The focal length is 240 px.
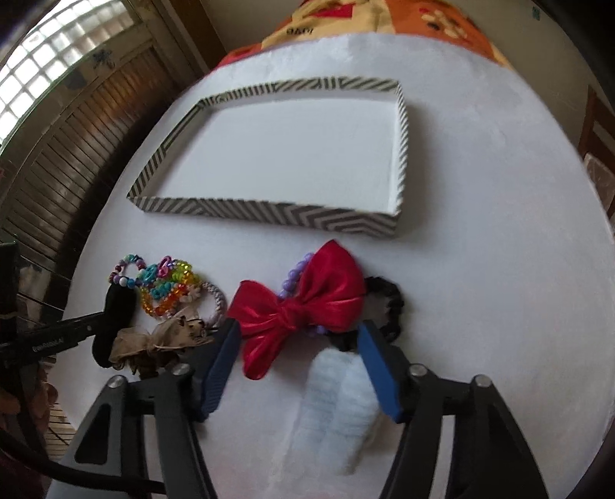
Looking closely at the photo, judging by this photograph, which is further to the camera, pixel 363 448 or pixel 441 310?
pixel 441 310

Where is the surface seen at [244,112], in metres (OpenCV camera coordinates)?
(-0.083, -0.238, 0.313)

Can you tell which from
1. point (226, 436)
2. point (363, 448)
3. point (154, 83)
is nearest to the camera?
point (363, 448)

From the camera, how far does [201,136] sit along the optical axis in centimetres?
31.6

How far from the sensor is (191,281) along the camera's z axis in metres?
0.19

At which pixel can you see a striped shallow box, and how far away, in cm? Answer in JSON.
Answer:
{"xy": [268, 209], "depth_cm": 18.8}

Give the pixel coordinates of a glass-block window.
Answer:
(50, 65)

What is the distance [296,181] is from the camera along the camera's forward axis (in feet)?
0.74

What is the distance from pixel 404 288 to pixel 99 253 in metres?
0.42

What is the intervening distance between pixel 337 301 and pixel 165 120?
0.54 m

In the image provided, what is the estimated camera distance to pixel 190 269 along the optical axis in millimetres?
195

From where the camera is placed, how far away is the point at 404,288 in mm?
161

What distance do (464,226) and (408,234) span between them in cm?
5.8

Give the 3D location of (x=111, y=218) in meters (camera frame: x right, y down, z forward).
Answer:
(-0.317, -0.074, 0.306)

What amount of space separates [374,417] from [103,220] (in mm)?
475

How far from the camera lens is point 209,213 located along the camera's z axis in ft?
0.75

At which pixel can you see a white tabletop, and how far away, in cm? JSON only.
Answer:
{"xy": [480, 288], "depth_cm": 14.4}

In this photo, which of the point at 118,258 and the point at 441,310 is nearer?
the point at 441,310

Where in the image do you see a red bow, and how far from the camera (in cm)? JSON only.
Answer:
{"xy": [300, 307], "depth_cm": 14.3}

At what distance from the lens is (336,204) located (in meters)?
0.20

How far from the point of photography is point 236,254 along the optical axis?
20.8cm
